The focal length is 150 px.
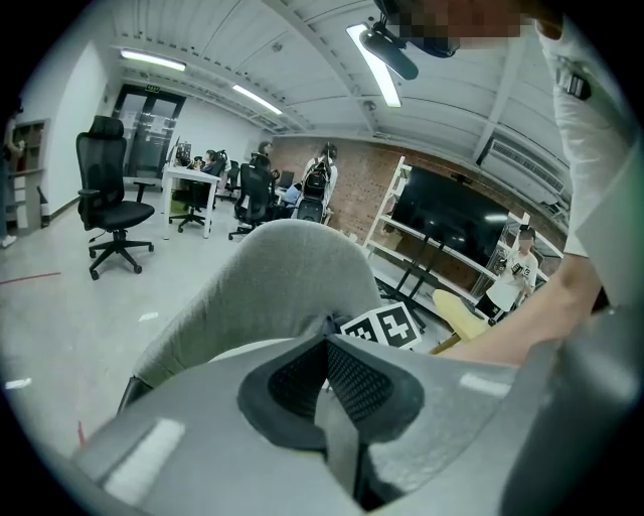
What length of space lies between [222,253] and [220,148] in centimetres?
388.0

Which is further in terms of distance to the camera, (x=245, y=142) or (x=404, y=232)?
(x=245, y=142)

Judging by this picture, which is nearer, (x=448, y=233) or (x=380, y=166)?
(x=448, y=233)

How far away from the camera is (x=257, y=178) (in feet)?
4.94

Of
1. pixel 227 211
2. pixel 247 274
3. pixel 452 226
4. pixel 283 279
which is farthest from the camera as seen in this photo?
pixel 227 211

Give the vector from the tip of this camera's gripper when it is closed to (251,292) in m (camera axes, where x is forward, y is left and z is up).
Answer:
(0.144, 0.137, -0.007)

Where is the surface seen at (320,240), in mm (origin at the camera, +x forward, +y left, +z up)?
(300, 6, 38)

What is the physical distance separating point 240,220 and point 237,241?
0.30 metres

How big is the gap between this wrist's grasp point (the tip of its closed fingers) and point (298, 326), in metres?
0.25

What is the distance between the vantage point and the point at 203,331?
18.8cm

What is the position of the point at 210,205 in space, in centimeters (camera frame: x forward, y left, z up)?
(147.1, 129.8, 62.6)

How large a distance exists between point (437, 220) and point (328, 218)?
2175 mm

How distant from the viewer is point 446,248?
1962 millimetres

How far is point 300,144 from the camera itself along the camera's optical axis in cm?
358.4

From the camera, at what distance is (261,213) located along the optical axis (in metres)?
1.70

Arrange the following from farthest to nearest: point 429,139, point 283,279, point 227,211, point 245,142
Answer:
point 245,142 > point 227,211 > point 429,139 > point 283,279

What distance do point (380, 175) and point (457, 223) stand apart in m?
1.80

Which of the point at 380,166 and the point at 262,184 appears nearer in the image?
the point at 262,184

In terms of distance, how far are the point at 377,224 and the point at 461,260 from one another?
1529mm

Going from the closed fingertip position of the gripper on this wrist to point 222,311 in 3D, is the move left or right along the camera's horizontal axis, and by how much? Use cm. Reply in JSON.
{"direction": "left", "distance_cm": 17.4}

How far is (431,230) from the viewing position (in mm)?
1456

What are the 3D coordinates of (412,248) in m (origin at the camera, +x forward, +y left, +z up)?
(2.361, -1.500, 0.184)

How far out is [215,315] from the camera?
0.681ft

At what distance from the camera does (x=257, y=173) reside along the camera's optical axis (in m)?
1.48

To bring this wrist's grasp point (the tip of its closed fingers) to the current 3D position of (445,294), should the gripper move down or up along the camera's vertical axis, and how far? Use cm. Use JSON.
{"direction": "down", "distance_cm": 8.7}

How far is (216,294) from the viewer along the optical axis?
20.8 centimetres

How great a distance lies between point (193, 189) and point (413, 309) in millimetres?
3251
